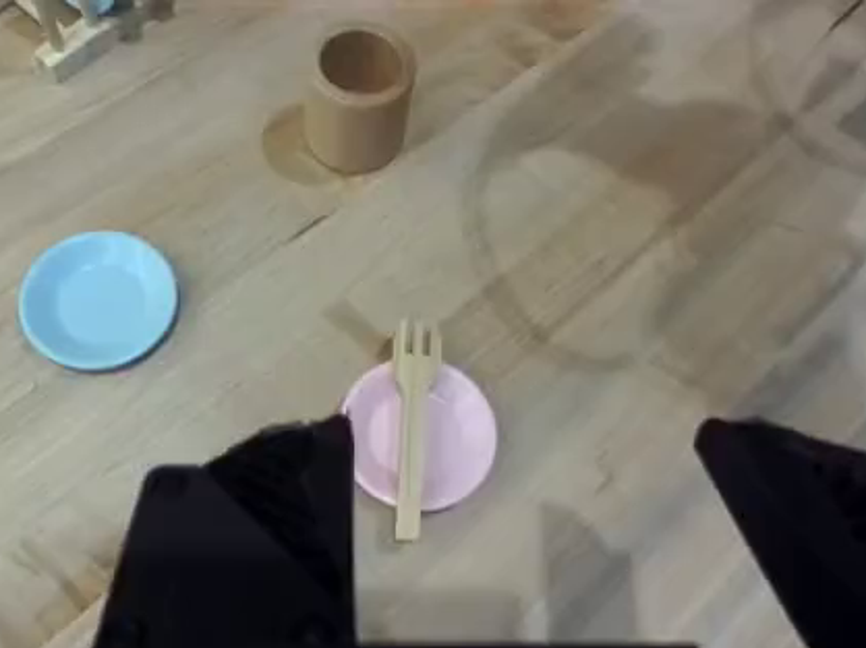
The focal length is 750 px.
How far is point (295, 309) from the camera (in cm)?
40.5
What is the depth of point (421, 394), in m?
0.379
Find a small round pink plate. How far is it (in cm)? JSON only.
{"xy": [456, 448], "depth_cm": 37.7}
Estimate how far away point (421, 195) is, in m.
0.437
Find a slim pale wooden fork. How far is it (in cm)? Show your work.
Position in the image: (411, 423)
Edge pixels: (416, 321), (416, 537)
Span in pixels = 537 - 321 = 216 px
Actual span ≈ 11.0 cm
Depth = focal length * actual span / span in pixels = 750 * 11.0 / 216 = 38.2 cm
